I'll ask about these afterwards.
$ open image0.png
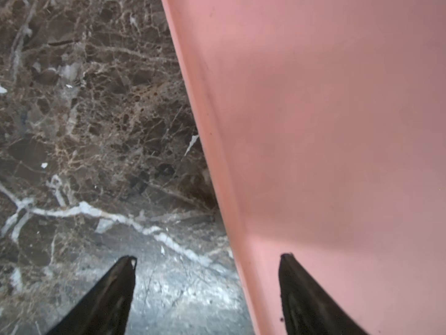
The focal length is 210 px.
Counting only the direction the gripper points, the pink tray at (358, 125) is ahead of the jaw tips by 4.4 cm.
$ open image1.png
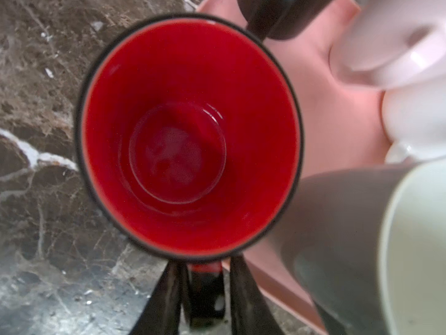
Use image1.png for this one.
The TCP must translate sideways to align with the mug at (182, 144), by 1.4 cm to the left.
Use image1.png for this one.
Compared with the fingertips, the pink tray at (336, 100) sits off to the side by 13.1 cm to the right.
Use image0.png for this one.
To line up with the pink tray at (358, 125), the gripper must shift right.
